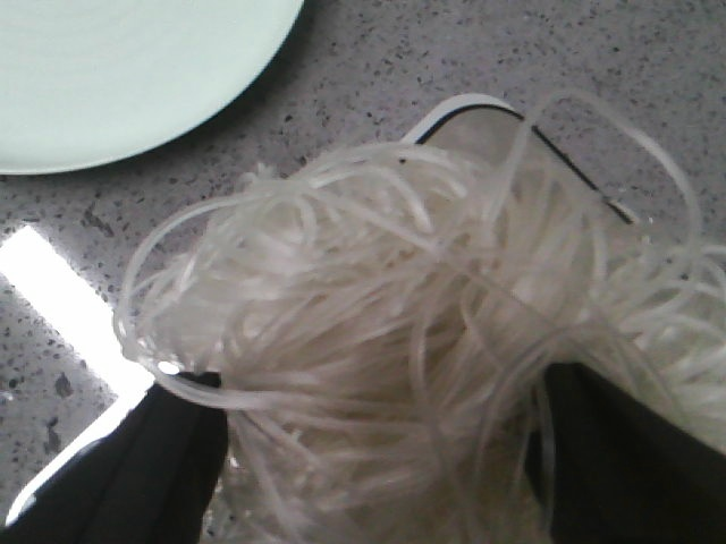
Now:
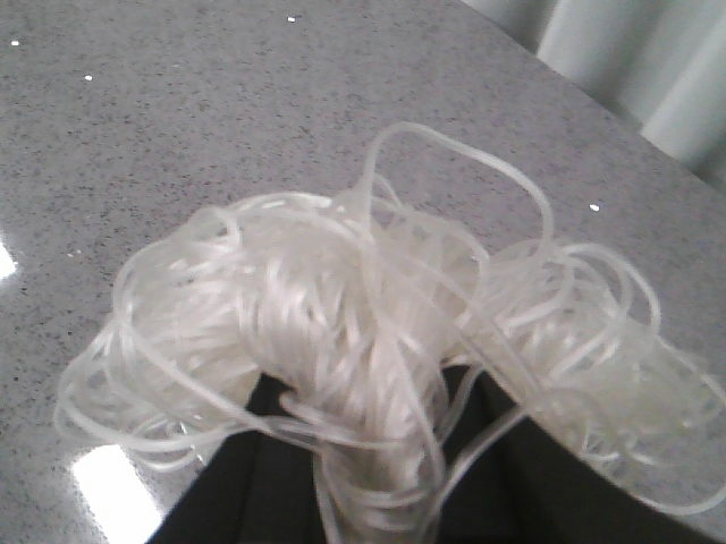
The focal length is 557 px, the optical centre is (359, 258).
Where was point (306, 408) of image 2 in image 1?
moved
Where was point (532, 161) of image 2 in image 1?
out of view
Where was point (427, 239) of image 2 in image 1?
moved
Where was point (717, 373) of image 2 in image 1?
out of view
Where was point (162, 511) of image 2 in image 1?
out of view
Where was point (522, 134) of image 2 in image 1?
out of view
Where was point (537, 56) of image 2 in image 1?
out of view
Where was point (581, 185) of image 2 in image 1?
out of view
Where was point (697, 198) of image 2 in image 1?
out of view
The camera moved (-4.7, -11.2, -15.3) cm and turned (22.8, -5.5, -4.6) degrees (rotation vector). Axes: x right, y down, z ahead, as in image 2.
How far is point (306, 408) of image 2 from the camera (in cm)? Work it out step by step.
Match in image 1: it moved, so can't triangulate
Depth ≈ 9.8 cm
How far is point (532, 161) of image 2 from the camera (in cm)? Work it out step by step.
Match in image 1: out of view, so can't triangulate
Depth ≈ 50.6 cm
